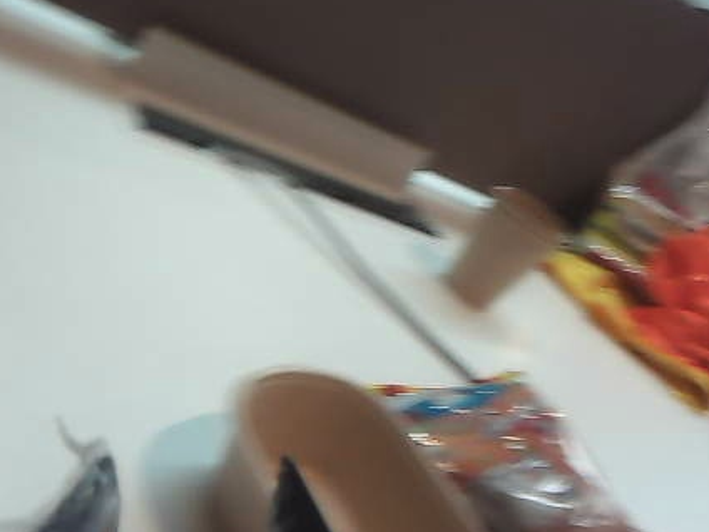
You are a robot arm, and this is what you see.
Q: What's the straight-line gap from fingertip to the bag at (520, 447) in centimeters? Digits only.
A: 32
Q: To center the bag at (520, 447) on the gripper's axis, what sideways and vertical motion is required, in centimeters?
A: right by 13 / down by 21
